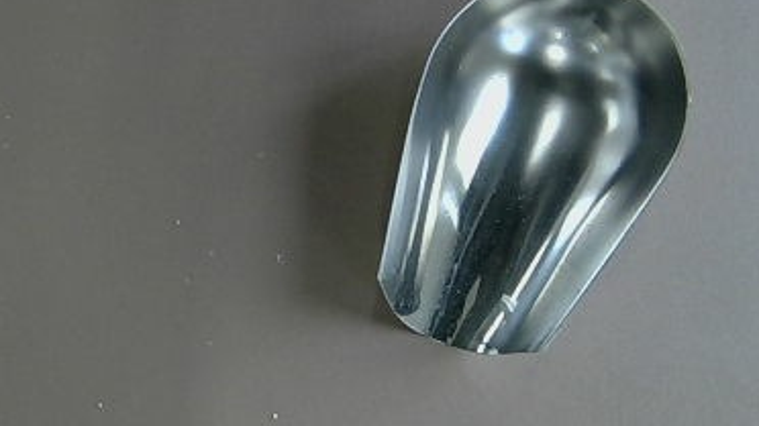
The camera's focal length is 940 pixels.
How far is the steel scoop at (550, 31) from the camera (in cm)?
33.7
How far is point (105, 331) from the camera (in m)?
0.381
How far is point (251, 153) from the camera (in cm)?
38.5
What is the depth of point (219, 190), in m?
0.384
